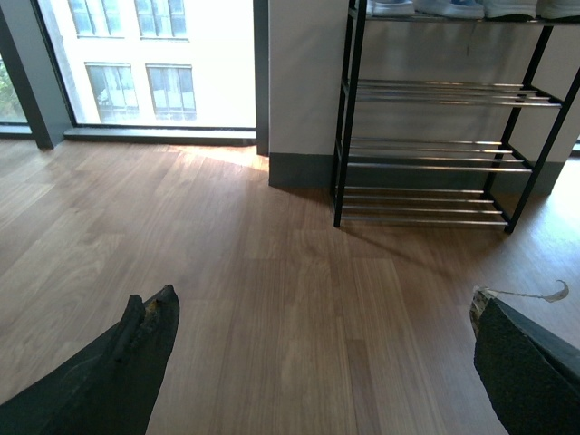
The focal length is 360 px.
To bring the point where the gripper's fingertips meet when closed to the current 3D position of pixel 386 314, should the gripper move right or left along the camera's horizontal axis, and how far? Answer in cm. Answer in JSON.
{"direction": "right", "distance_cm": 18.9}

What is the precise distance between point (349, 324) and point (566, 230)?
2.423ft

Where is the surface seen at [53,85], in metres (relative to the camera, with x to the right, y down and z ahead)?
(-0.967, -0.560, 1.463)

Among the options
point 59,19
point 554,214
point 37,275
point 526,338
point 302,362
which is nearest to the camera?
point 526,338

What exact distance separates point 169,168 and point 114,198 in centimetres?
25.6

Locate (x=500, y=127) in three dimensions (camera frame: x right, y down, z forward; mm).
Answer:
(671, -303, 1140)

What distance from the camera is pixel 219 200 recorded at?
1.11m

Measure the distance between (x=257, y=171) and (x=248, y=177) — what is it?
52mm

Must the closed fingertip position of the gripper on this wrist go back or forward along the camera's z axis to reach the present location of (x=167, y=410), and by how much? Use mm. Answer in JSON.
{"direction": "forward", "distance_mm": 466}

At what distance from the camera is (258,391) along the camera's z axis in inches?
23.52

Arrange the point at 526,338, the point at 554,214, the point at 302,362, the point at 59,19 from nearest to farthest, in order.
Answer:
the point at 526,338, the point at 302,362, the point at 554,214, the point at 59,19

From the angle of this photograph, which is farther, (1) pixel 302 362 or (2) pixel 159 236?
(2) pixel 159 236

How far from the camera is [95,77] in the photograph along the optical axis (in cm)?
154.8

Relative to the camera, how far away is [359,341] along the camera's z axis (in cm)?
68.2

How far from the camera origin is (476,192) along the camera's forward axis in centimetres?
119.6

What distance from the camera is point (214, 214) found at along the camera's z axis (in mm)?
1047

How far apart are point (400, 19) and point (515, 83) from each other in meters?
0.50

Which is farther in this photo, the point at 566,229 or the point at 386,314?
the point at 566,229

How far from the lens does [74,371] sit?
0.07 meters

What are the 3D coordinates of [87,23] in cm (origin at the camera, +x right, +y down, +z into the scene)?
(-81.3, -80.2, 143.9)

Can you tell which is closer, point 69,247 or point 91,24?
point 69,247

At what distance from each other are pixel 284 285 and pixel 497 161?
816 mm

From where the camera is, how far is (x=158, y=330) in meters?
0.08

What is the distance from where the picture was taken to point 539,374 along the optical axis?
7.4cm

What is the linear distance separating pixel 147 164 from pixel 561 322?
51.08 inches

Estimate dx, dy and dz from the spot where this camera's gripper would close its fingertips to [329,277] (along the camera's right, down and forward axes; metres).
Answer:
(0.081, 0.104, 0.722)

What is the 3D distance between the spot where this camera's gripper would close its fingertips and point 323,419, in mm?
543
